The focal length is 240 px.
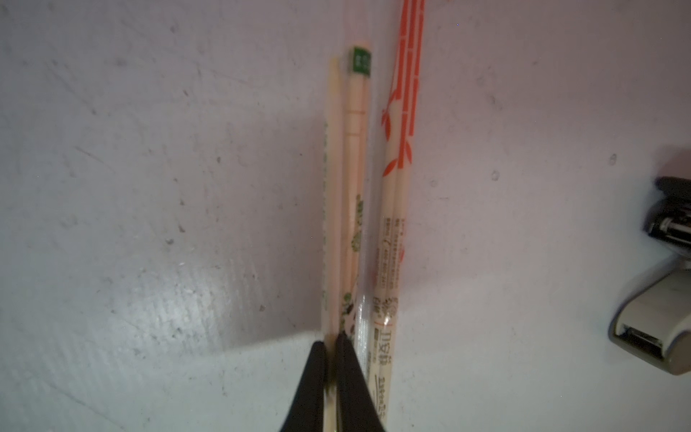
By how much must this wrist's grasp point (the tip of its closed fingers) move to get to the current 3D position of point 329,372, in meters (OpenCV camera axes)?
(-0.003, 0.000, -0.012)

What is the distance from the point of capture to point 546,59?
11.0 cm

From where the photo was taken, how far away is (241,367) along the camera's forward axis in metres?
0.11

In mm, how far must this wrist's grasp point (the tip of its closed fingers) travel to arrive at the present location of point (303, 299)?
25

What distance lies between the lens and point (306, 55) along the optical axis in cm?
8.8

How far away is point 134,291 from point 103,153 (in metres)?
0.05

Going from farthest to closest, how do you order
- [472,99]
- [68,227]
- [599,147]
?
[599,147]
[472,99]
[68,227]

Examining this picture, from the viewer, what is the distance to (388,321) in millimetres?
116

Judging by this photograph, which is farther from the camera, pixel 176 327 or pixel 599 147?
pixel 599 147

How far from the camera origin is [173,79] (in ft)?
0.26

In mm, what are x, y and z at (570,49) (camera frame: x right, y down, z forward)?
(109, -72, 112)

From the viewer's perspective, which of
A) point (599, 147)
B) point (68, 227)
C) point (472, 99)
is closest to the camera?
point (68, 227)

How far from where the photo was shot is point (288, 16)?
0.276 ft

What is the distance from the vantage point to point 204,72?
0.269 ft

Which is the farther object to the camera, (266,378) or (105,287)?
(266,378)

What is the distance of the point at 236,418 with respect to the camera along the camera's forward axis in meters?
0.11

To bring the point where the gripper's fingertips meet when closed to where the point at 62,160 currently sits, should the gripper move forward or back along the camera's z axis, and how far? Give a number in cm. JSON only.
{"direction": "back", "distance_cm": 1.7}

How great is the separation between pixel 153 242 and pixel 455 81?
0.13 meters

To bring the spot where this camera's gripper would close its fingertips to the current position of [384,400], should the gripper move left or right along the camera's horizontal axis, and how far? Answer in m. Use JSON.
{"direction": "right", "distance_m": 0.025}

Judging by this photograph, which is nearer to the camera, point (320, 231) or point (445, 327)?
point (320, 231)

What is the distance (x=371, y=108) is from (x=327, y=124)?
0.02 metres

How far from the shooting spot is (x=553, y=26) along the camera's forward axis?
0.11 m

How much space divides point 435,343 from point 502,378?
0.06 metres

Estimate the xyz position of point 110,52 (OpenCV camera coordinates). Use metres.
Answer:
(-0.070, -0.048, 0.075)

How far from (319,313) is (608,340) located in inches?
7.91

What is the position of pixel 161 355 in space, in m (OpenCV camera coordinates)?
(-0.071, 0.053, 0.099)

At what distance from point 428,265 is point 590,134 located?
4.18 inches
